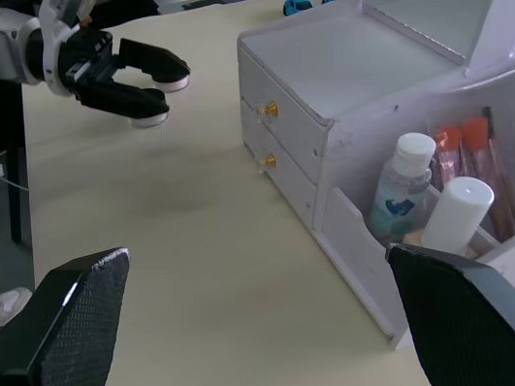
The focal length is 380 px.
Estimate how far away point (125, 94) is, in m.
0.34
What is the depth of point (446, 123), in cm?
31.3
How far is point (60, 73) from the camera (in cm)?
34.5
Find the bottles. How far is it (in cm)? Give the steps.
Pixel: (402, 189)
Edges: (379, 180), (428, 195)
Size in pixels = √((428 − 379)² + (195 − 180)²) = 51 px
Real size ≈ 3.3 cm
Depth = focal length × real size / size in pixels = 380 × 3.3 / 51 = 24.6 cm
